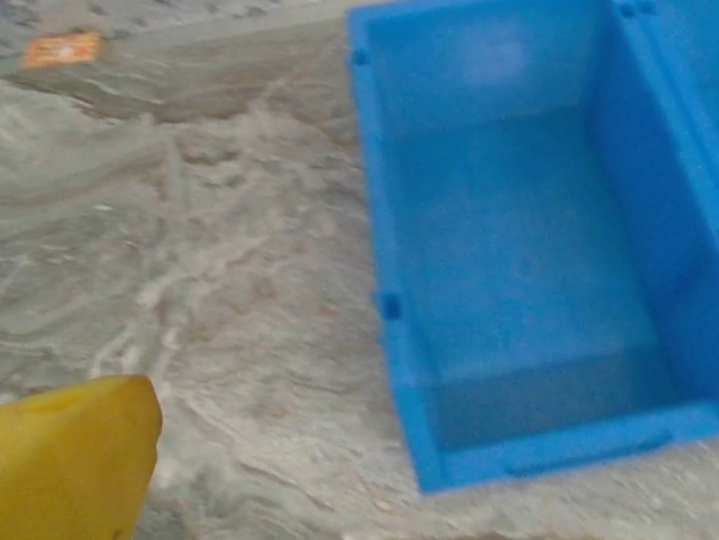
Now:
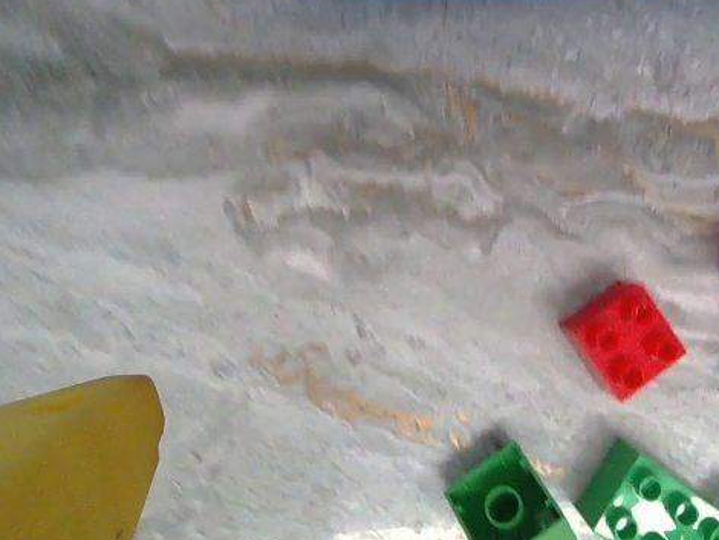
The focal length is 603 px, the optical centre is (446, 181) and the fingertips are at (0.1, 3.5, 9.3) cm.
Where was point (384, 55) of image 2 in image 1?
[506, 523]
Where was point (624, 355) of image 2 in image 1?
out of view
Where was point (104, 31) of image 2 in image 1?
[297, 529]
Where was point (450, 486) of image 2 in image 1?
out of view
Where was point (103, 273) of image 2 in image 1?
out of view
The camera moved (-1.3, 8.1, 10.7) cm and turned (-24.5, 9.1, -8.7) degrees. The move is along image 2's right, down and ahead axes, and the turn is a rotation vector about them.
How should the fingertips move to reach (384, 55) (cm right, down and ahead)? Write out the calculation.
Same point in image 1: (506, 523)
Lens distortion: small
Corrected for the turn = (506, 523) rotated by (24.5, -9.1, 8.7) degrees = (380, 233)
Disparity in y = 233 - 55 = 178 px
Pixels from centre = 233 - 181 = 52 px
Depth = (focal length * move down - pixels from centre * move ahead) / disparity = (603 * 8.1 - 52 * 10.7) / 178 = (4884.3 - 556.4) / 178 = 4327.9 / 178 = 24.3 cm
Right of the camera = (x - centre x) * depth / focal length = (384 - 446) * 24.3 / 603 = -2.5 cm
Down from the camera = (y - centre y) * depth / focal length = (55 - 181) * 24.3 / 603 = -5.1 cm
Offset = (right, down, depth) - fingertips = (-2.5, -5.1, 24.3) - (0.1, 3.5, 9.3) = (-2.6, -8.6, 15.0) cm
Between the fingers? no
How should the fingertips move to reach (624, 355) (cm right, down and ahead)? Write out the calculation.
Same point in image 1: out of view, so can't triangulate
Depth ≈ 21.7 cm
Right of the camera = (x - centre x) * depth / focal length = (624 - 446) * 21.7 / 603 = 6.4 cm
Down from the camera = (y - centre y) * depth / focal length = (355 - 181) * 21.7 / 603 = 6.3 cm
Offset = (right, down, depth) - fingertips = (6.4, 6.3, 21.7) - (0.1, 3.5, 9.3) = (6.3, 2.8, 12.4) cm
Between the fingers? no
